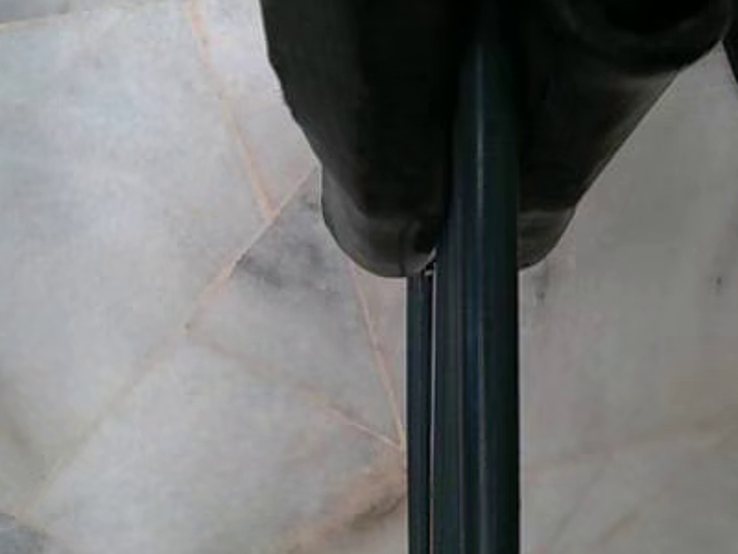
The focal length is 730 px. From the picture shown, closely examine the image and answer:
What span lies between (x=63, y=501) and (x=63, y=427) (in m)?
0.066

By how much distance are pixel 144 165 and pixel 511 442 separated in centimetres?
62.4

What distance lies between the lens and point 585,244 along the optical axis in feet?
2.038

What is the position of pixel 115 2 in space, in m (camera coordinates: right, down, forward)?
(-0.207, -0.225, 0.640)

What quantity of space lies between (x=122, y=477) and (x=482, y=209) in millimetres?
659

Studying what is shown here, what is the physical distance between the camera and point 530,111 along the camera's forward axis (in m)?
0.065

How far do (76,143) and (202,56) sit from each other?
0.128m

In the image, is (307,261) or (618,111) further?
(307,261)

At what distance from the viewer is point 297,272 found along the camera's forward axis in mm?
635

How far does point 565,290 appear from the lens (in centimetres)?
62.3

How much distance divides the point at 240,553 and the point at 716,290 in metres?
0.474

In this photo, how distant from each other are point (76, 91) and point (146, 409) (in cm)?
27.2

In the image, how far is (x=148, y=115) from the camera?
2.100 feet

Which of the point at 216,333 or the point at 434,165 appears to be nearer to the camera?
the point at 434,165

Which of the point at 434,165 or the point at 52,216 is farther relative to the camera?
the point at 52,216

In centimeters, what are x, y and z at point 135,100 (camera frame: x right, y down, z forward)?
(-19.2, -14.6, 64.1)

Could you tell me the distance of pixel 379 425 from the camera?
2.086ft

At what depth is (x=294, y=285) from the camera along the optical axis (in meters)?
0.636

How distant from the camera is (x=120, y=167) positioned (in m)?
0.644

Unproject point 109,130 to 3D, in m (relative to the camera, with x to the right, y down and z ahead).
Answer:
(-0.214, -0.122, 0.643)

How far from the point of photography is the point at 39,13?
645 millimetres
